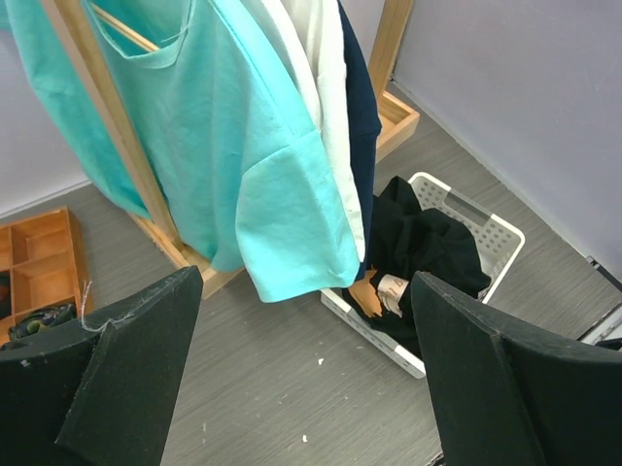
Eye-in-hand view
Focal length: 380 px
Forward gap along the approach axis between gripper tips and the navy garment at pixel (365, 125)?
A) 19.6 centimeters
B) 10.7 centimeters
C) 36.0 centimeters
A) 19.6 centimeters
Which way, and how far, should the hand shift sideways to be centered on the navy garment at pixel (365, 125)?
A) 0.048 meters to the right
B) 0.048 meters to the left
A) 0.048 meters to the right
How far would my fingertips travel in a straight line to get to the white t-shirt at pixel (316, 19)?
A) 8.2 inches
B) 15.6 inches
A) 8.2 inches
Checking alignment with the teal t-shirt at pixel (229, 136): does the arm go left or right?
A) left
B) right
A) left
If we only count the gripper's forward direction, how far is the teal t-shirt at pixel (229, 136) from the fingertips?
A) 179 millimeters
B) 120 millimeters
A) 179 millimeters
